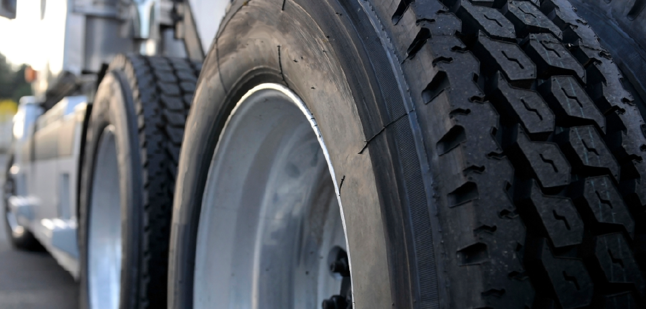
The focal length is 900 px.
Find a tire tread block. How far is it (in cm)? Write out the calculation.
Position in the image: (587, 150)
Edge pixels: (562, 131), (618, 172)
Size in pixels = sqrt((618 - 562)^2 + (172 - 131)^2) = 69 px
True size ≈ 4.8 cm
Depth = focal length * true size / size in pixels = 900 * 4.8 / 69 = 62.6 cm
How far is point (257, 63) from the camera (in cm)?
79.6
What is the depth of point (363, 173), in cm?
62.8
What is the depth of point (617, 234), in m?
0.622
